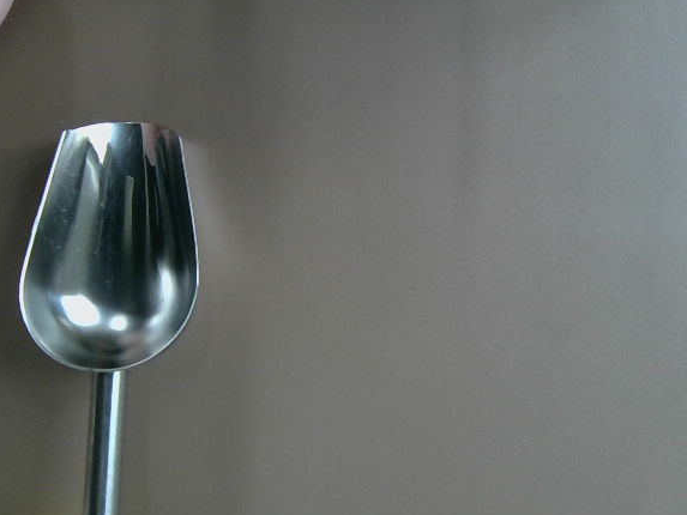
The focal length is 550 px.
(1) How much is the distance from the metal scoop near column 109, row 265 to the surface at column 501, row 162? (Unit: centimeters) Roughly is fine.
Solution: Roughly 24 centimeters
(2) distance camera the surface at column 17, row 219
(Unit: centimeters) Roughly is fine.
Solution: Roughly 34 centimeters
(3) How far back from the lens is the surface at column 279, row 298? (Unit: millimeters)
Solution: Roughly 346 millimeters
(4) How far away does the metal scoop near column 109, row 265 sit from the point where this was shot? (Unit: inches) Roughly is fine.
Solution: Roughly 13 inches
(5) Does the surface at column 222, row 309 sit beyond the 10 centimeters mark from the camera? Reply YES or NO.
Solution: YES
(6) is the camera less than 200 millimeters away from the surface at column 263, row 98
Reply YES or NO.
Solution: NO
